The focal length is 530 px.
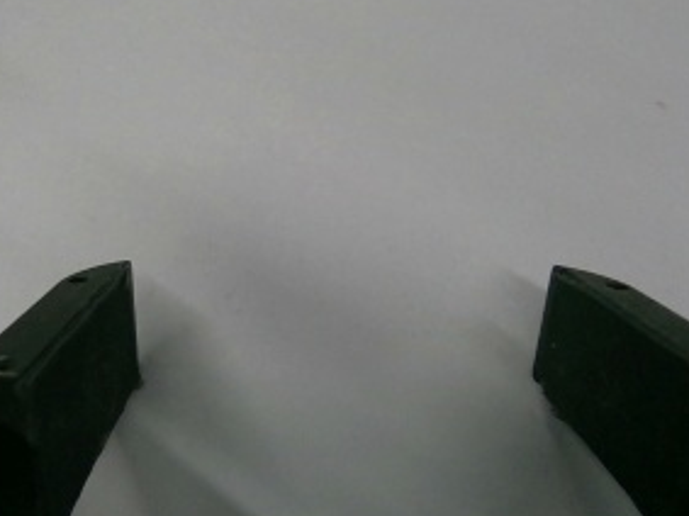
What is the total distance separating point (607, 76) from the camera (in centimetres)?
15.0

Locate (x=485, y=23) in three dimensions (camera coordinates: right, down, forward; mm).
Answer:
(40, -68, 157)

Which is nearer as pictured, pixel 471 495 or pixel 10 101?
pixel 471 495

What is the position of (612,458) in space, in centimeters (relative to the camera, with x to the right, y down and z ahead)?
(3.6, 2.7, 7.6)

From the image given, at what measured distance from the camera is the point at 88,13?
0.15 meters

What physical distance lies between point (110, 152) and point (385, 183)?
0.221 feet

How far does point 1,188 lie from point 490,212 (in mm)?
115

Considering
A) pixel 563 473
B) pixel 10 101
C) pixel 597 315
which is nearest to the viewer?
pixel 597 315

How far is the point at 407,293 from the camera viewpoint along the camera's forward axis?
11.4 centimetres

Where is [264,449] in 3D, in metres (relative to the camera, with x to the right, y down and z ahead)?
(-0.015, 0.035, 0.096)

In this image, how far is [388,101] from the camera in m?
0.14

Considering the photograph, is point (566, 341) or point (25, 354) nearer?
point (25, 354)

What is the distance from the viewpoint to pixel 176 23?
147mm

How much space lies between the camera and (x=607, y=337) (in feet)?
0.25

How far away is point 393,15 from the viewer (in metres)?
0.15

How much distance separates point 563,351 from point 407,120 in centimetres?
7.3

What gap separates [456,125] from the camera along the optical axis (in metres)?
0.14

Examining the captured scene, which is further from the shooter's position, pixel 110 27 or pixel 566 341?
pixel 110 27

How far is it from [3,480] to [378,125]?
11.0 cm

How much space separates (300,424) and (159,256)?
4.7 centimetres

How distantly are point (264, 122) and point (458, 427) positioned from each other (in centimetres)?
8.3

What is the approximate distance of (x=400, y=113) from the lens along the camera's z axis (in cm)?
13.8

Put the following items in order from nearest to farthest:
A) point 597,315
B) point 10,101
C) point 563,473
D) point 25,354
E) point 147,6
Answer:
1. point 25,354
2. point 597,315
3. point 563,473
4. point 10,101
5. point 147,6
